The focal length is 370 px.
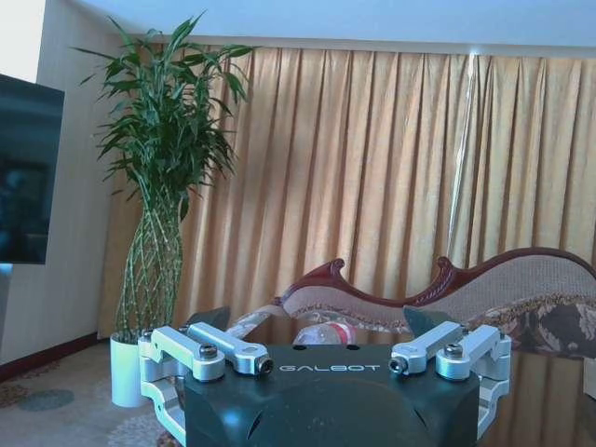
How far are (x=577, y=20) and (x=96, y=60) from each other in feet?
9.54

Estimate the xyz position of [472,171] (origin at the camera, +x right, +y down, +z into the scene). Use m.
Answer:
(1.153, -0.379, 2.425)

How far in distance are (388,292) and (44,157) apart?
7.180 feet

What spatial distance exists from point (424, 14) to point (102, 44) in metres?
2.12

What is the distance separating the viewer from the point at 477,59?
96.43 inches

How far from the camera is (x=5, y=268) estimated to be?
202.6 centimetres

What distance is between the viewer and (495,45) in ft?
7.55

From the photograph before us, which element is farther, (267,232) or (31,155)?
(267,232)

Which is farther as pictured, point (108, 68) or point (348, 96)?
point (348, 96)

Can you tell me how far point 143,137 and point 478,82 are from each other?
2.15 metres

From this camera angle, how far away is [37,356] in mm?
2232

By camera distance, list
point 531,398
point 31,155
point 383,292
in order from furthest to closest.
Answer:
1. point 383,292
2. point 31,155
3. point 531,398

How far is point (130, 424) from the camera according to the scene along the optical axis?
5.785ft

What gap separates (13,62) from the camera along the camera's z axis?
2.07 m

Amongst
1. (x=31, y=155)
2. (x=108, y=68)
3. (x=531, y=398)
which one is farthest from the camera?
(x=108, y=68)

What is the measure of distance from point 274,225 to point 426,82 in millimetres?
1439

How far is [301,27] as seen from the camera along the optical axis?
89.22 inches

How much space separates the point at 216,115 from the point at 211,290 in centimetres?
128.0

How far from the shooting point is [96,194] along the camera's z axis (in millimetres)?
2607

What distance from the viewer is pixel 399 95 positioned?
8.249ft

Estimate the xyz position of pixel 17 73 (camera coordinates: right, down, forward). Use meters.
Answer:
(-1.610, -0.888, 2.067)

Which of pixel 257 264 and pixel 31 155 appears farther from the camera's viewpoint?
pixel 257 264

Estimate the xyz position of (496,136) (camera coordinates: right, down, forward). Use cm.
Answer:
(132.0, -61.7, 242.8)
